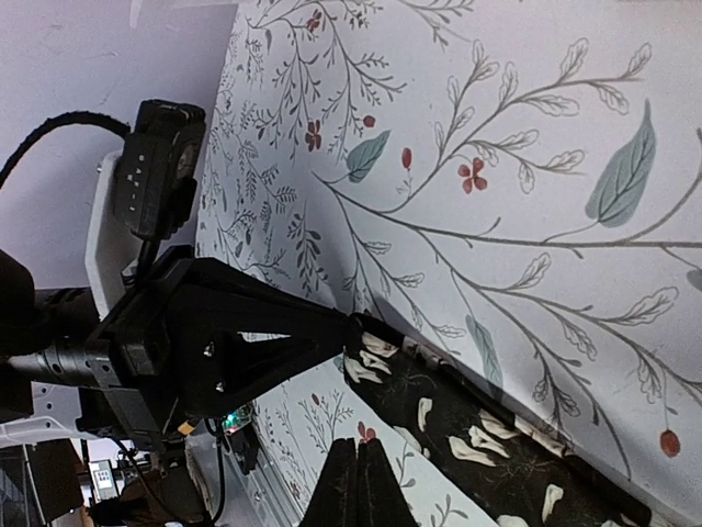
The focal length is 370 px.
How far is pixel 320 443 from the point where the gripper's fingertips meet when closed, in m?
0.133

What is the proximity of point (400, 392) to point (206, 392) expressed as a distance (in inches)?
3.50

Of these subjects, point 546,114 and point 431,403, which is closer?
point 546,114

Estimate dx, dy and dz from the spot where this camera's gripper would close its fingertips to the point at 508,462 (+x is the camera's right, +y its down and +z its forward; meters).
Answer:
(0.047, 0.010, 0.005)

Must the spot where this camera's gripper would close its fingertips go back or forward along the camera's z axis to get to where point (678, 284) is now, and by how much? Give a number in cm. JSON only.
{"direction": "back", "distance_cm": 2.7}

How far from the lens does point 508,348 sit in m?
0.110

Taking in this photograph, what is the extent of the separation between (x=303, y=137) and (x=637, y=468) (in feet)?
0.709

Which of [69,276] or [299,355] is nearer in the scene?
[299,355]

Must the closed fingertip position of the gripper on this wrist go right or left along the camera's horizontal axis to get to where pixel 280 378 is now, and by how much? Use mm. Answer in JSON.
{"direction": "left", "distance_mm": 36}

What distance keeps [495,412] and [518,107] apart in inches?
3.78

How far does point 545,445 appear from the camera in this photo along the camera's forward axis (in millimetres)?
93

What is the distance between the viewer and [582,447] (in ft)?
0.284

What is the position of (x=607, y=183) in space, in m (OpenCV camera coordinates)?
(0.067, -0.020, 0.081)

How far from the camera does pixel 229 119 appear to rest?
32.1cm

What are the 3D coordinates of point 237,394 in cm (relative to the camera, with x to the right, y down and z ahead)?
(-5.4, 6.2, 16.2)

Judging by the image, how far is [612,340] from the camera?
3.22 inches

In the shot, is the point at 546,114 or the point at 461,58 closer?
the point at 546,114

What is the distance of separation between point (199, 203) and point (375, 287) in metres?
0.373

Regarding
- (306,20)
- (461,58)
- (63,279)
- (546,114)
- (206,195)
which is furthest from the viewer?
(63,279)

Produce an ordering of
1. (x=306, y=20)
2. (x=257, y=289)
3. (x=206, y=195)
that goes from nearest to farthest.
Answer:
(x=257, y=289)
(x=306, y=20)
(x=206, y=195)

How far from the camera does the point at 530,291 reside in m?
0.103

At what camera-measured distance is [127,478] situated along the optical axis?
2087 millimetres

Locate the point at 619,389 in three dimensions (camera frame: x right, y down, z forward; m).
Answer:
(0.072, 0.034, 0.079)

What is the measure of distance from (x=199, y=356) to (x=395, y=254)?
0.094m

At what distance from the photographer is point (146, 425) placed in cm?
12.8

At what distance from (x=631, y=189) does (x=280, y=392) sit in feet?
0.801

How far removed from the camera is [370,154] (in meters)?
0.160
